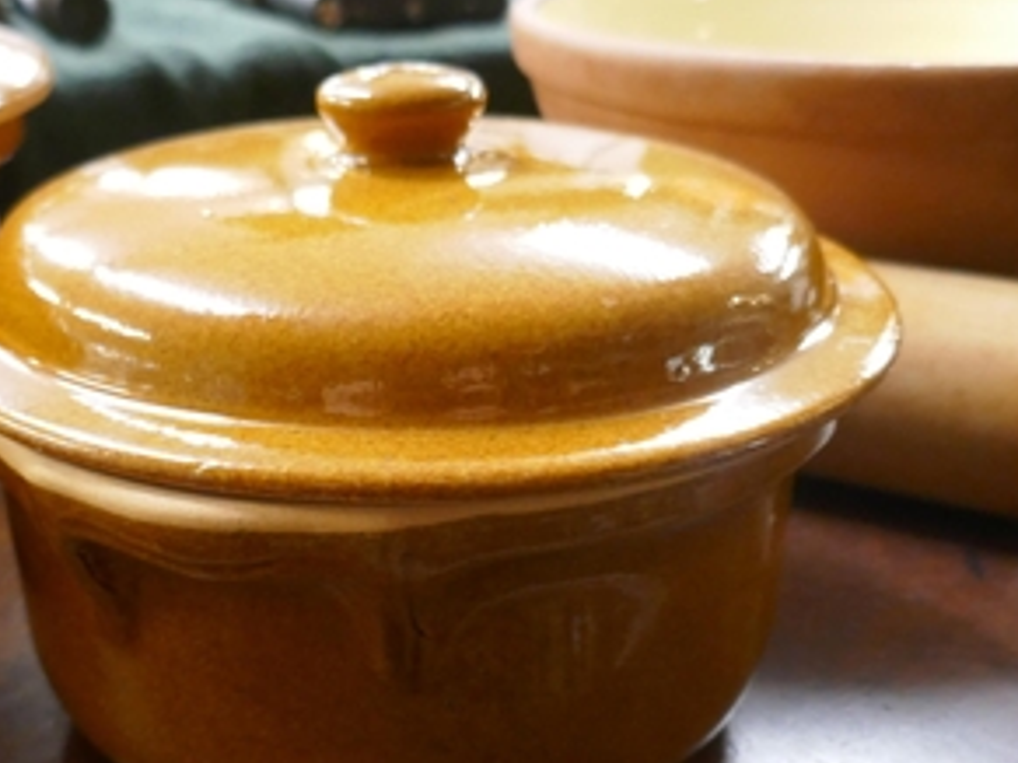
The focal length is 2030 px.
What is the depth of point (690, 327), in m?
0.370
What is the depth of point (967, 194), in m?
0.544
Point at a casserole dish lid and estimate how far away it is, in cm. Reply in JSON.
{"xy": [400, 302], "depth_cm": 35.9}
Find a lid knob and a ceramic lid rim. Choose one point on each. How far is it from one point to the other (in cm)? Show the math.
Lid knob: pixel (404, 110), depth ≈ 40.2 cm
Ceramic lid rim: pixel (404, 449), depth ≈ 34.6 cm
Offset across the image ≈ 7.0 cm
Depth offset = 40.2 - 34.6 = 5.6 cm
Straight-line distance = √(offset across the image² + depth offset²) = √(7.0² + 5.6²) = 9.0 cm
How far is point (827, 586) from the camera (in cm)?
51.2
